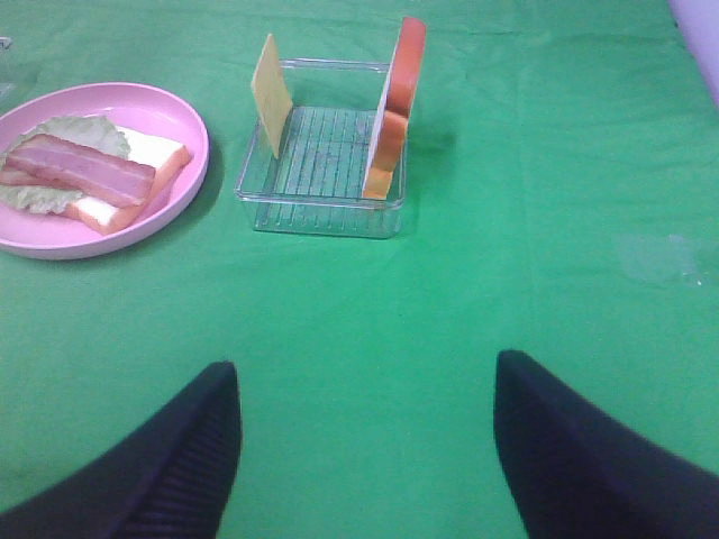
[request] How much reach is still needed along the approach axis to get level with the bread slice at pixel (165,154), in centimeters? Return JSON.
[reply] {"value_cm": 39.4}
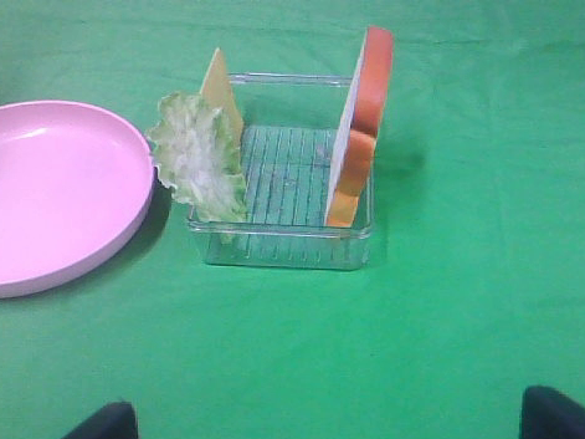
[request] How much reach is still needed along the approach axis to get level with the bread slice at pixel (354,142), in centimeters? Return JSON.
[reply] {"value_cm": 31.8}
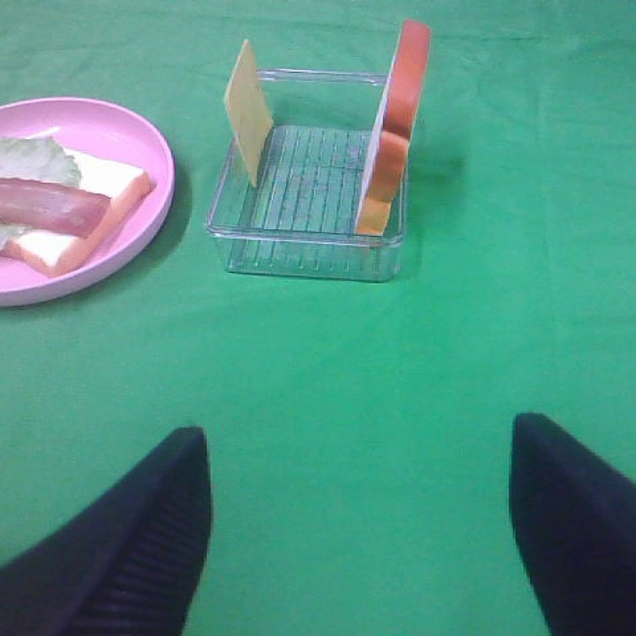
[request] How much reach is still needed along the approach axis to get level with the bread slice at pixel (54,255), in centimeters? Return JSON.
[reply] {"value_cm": 32.9}
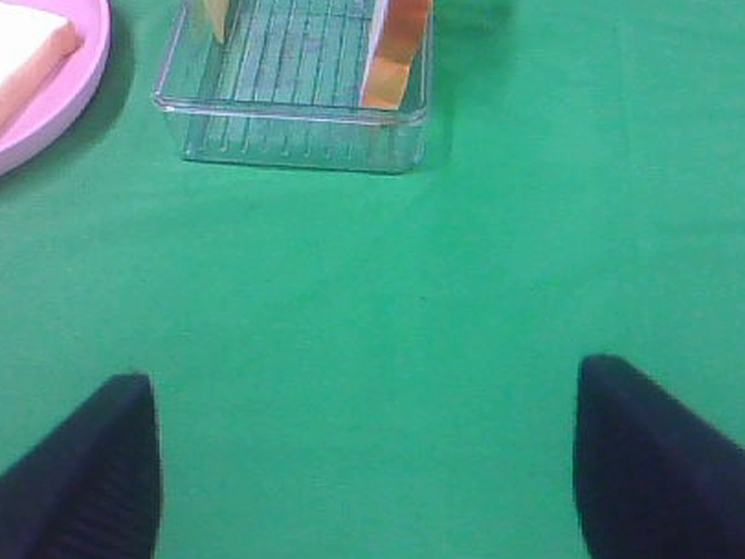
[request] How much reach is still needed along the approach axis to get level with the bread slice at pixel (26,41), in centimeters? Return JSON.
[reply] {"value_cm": 38.9}
